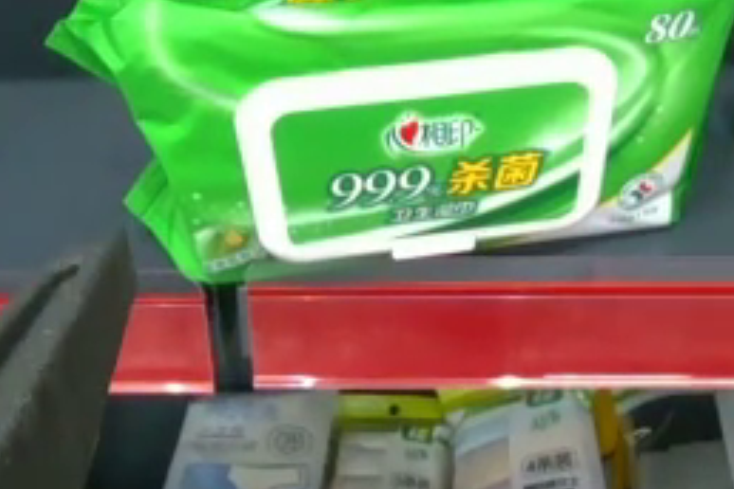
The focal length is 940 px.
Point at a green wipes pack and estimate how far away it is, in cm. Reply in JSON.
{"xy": [413, 95], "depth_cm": 29.4}
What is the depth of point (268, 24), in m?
0.280
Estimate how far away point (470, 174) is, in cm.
31.7
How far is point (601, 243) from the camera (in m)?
0.355
